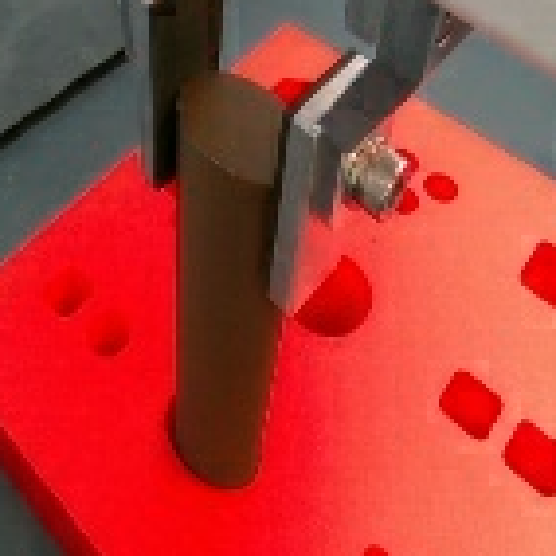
Please tell me the depth of point [534, 115] as seen from the camera. [centimeters] -> Point [534, 115] sits about 41.1 centimeters away.
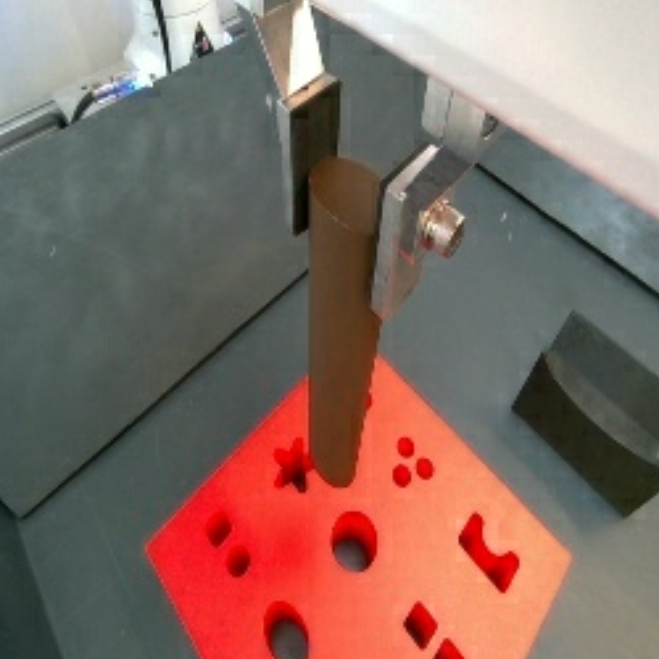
Please tell me the depth of point [560, 478] as seen from the camera. [centimeters] -> Point [560, 478] sits about 39.1 centimeters away.
